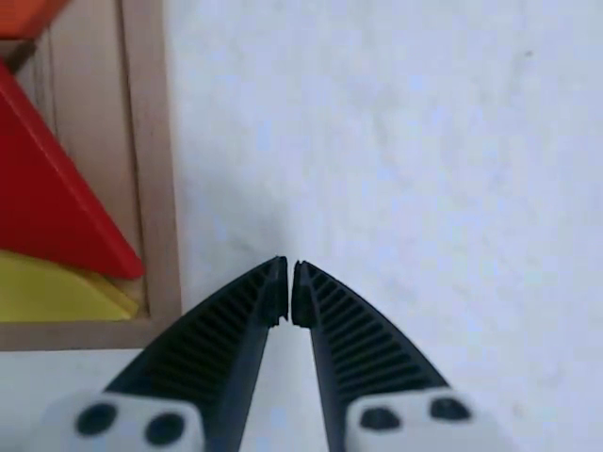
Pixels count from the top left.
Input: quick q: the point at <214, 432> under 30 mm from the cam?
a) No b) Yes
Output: a
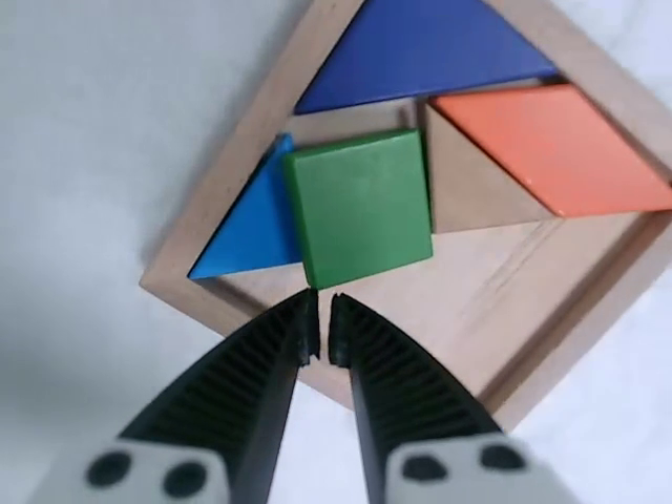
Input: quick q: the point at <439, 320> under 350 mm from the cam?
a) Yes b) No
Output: a
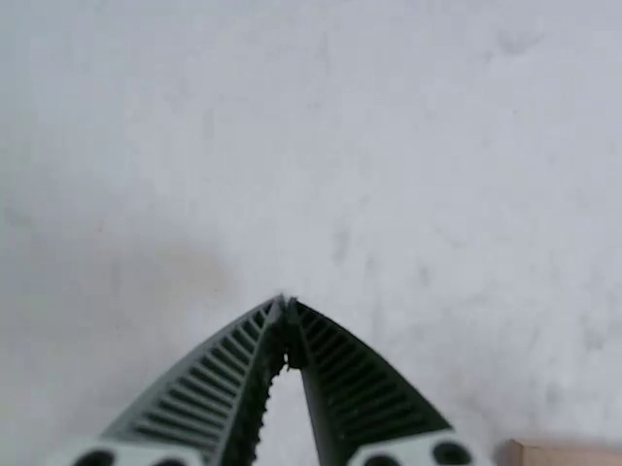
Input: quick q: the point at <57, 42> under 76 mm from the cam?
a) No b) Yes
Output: a
